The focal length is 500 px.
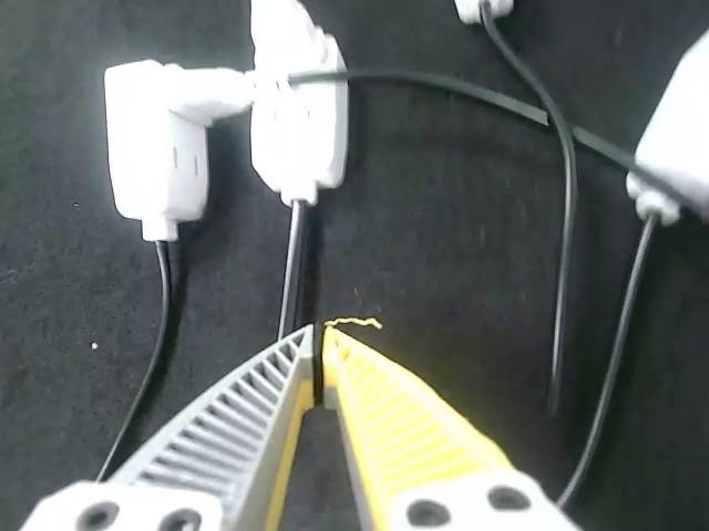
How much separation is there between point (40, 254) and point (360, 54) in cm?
14.8

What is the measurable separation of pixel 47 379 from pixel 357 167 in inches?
5.35

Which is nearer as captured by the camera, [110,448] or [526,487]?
[526,487]

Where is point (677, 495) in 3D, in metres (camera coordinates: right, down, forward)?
(0.086, 0.061, 0.133)

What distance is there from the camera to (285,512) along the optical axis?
0.495 feet

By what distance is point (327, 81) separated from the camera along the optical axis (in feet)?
0.544

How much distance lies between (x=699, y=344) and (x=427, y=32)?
0.140 metres

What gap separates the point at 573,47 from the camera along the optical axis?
17.8 centimetres

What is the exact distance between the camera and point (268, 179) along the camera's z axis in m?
0.174

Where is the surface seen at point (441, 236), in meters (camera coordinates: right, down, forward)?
(0.029, -0.010, 0.167)

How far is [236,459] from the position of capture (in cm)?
8.5

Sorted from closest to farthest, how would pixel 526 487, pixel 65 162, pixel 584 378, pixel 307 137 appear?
pixel 526 487, pixel 584 378, pixel 307 137, pixel 65 162

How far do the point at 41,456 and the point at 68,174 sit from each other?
11.0 centimetres

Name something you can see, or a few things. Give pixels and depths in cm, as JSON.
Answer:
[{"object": "angled plug", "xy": [156, 149], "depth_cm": 16.6}, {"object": "rounded socket block", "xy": [298, 112], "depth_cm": 16.7}]

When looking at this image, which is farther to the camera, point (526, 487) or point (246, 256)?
point (246, 256)

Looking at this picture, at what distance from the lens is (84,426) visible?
0.173 metres

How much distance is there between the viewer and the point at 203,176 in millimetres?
180

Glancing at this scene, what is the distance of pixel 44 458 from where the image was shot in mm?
173
